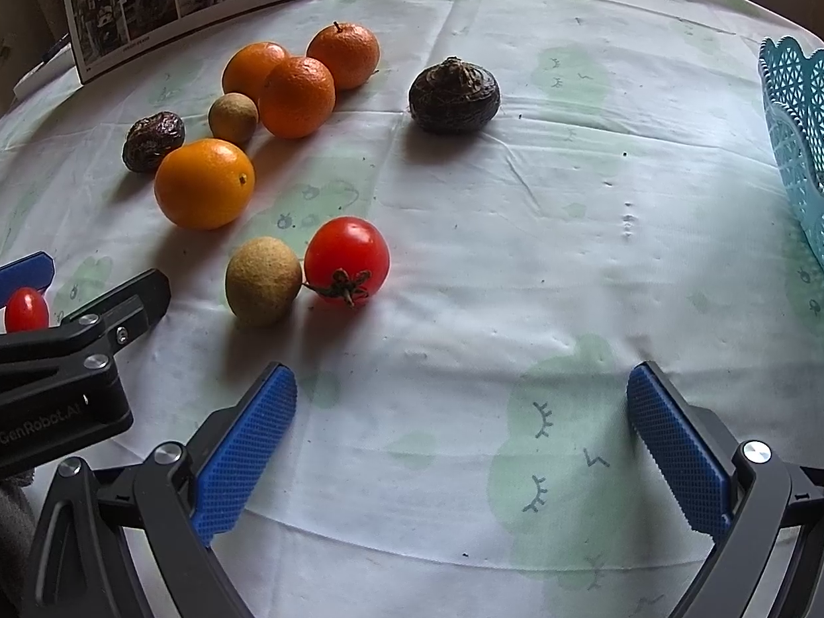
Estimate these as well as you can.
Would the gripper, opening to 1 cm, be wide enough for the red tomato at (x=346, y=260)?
No

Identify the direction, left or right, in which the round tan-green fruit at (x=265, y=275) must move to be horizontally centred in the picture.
right

